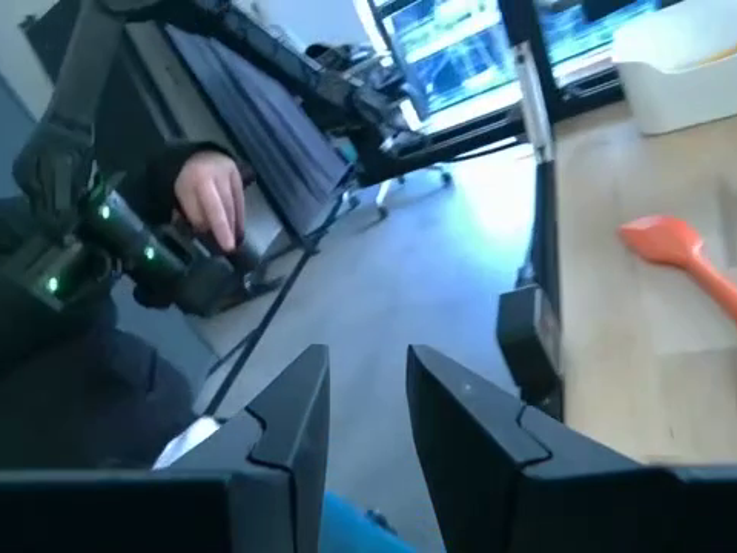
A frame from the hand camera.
Q1. Please report the distance between the lens and the orange spatula.
Options: 71.4cm | 35.9cm
A1. 35.9cm

Q2. Which way, and how far, should the hand shift sideways to be centered on the orange spatula?
Options: left: 23.4cm | right: 23.4cm
A2. right: 23.4cm

